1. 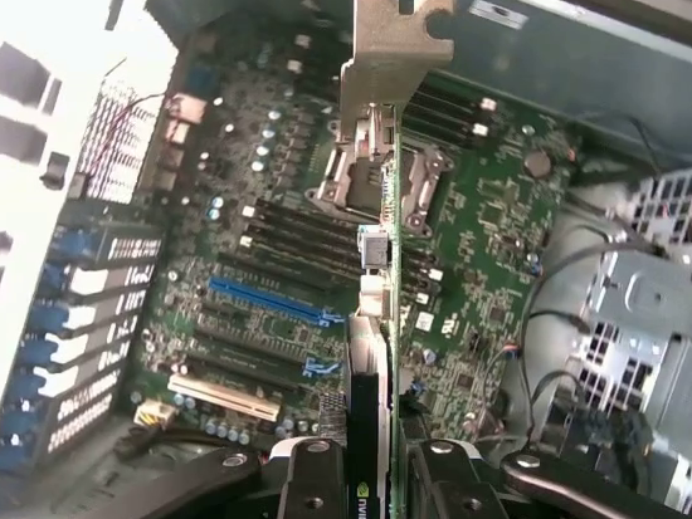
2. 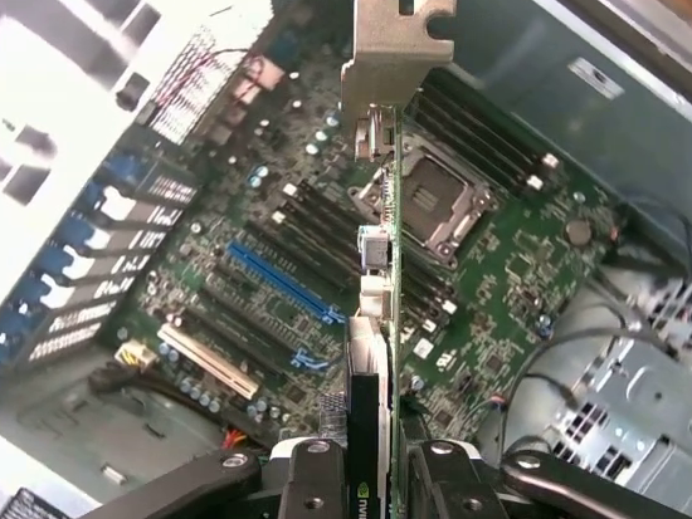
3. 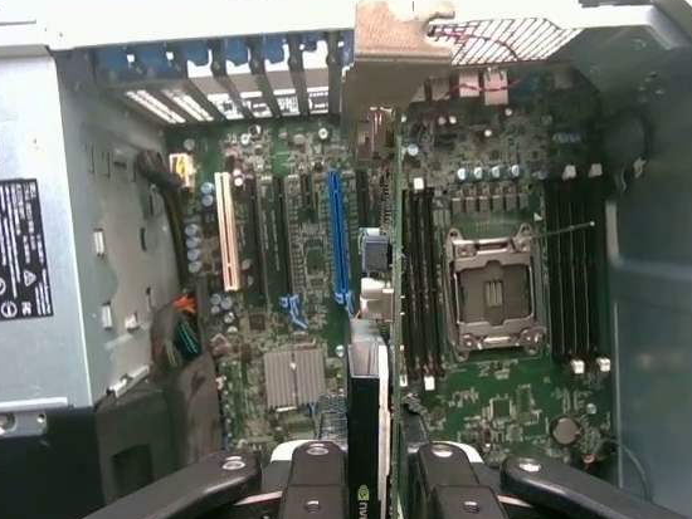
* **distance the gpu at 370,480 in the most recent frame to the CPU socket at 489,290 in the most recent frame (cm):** 28.0
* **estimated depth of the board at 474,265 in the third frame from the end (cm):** 39.0
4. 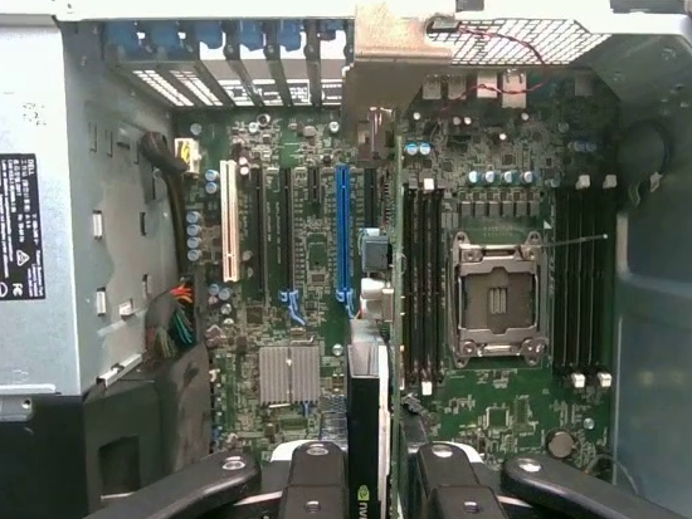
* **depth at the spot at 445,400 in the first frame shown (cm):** 39.3
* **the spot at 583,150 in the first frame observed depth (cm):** 40.1
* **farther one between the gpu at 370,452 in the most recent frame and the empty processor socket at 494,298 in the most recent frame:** empty processor socket
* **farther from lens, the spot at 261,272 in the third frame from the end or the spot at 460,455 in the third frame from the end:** spot at 261,272 in the third frame from the end
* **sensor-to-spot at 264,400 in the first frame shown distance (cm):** 38.7
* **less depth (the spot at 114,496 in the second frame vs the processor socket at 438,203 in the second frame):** spot at 114,496 in the second frame
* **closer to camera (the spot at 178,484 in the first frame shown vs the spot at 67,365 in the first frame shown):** spot at 178,484 in the first frame shown
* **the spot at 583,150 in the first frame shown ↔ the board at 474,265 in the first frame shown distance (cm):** 13.2
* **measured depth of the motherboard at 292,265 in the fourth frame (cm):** 36.1
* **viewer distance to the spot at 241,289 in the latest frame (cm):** 36.6
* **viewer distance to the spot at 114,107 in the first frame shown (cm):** 27.4
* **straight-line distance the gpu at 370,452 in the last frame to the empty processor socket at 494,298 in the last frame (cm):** 27.2
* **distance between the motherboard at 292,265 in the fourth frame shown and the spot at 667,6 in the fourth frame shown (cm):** 26.3
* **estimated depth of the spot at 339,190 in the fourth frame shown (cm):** 35.9
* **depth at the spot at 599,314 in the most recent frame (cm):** 37.6
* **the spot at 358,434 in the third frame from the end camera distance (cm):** 12.5
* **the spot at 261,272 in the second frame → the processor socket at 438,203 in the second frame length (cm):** 14.5
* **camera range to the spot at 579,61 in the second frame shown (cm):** 27.1
